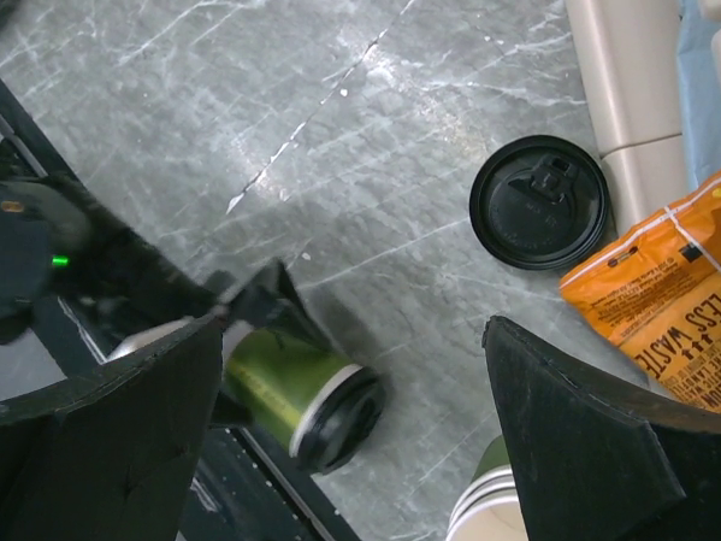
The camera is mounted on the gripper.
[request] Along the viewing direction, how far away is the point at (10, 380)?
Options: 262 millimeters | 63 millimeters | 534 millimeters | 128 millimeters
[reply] 534 millimeters
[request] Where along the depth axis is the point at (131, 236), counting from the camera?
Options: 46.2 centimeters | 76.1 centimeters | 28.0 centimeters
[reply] 28.0 centimeters
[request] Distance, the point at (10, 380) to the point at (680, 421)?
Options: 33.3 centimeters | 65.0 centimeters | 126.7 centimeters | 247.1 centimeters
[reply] 65.0 centimeters
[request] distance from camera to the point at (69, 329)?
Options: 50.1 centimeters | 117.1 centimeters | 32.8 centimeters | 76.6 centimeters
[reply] 50.1 centimeters
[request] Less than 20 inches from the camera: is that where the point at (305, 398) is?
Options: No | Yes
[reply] Yes
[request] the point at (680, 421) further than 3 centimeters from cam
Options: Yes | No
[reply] Yes
